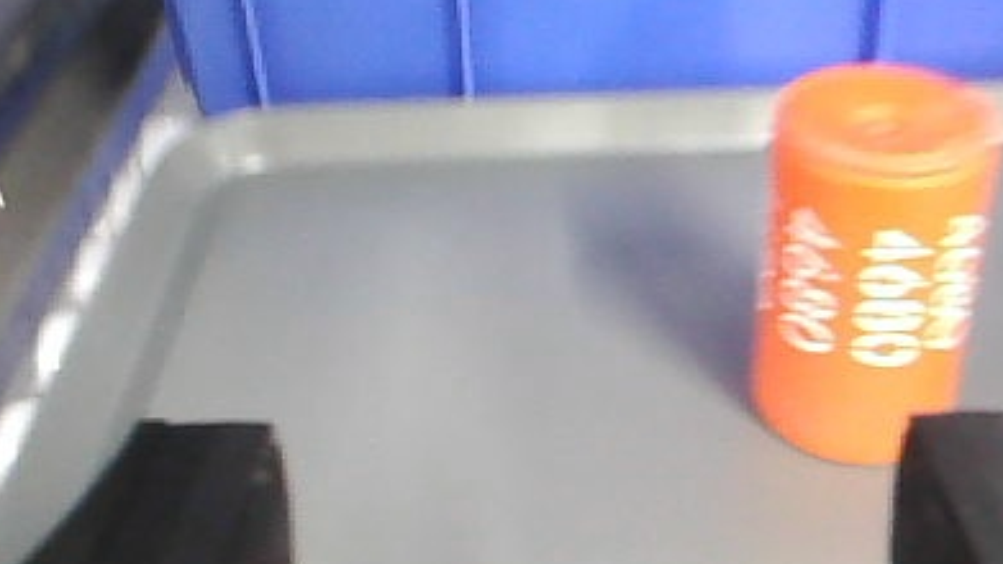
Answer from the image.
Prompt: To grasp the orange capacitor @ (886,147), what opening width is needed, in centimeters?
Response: The orange capacitor @ (886,147) is approximately 4.5 centimeters in width.

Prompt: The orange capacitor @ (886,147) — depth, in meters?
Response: The orange capacitor @ (886,147) lies at roughly 0.254 meters from the camera.

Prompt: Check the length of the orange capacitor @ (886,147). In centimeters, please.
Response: End to end, the orange capacitor @ (886,147) spans about 9.0 centimeters.

